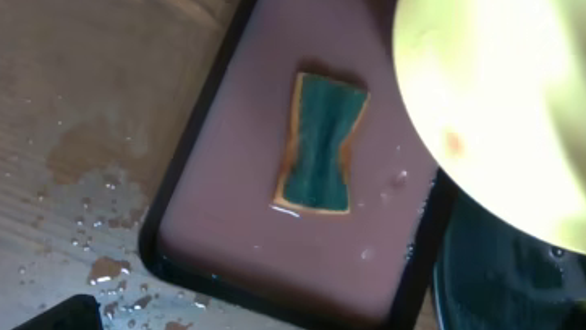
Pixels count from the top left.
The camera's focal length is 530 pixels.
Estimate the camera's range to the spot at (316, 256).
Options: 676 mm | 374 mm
374 mm
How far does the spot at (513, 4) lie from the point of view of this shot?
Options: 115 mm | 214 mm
214 mm
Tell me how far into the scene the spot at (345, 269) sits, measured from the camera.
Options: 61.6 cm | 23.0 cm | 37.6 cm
37.6 cm
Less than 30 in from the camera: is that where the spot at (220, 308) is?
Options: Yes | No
Yes
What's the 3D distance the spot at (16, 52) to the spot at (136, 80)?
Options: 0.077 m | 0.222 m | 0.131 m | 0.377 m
0.077 m
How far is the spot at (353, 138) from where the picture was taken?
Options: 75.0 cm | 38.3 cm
38.3 cm
